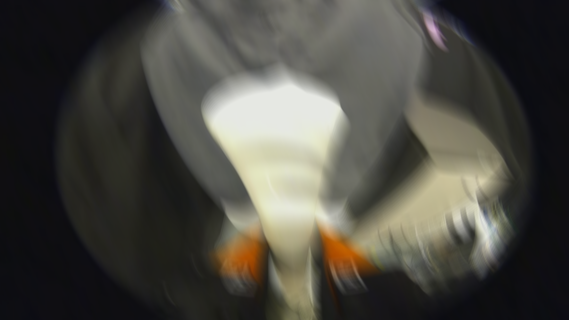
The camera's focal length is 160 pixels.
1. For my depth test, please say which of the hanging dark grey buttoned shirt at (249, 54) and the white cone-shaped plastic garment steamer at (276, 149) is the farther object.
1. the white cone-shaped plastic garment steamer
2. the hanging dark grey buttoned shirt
2
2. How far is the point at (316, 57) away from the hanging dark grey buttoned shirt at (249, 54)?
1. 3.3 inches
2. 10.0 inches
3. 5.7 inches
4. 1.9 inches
1
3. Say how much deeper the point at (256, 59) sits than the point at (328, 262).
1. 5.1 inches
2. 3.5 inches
2
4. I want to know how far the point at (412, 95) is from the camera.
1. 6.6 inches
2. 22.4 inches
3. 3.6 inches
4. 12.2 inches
1
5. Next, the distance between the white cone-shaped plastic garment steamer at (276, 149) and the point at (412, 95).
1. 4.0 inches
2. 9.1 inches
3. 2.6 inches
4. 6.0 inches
2
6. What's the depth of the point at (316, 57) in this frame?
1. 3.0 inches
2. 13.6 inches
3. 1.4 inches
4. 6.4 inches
4
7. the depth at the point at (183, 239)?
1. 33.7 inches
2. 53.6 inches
1
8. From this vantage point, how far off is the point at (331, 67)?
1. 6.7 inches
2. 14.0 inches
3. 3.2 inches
1
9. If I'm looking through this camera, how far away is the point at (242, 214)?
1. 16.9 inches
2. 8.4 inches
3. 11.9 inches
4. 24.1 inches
1
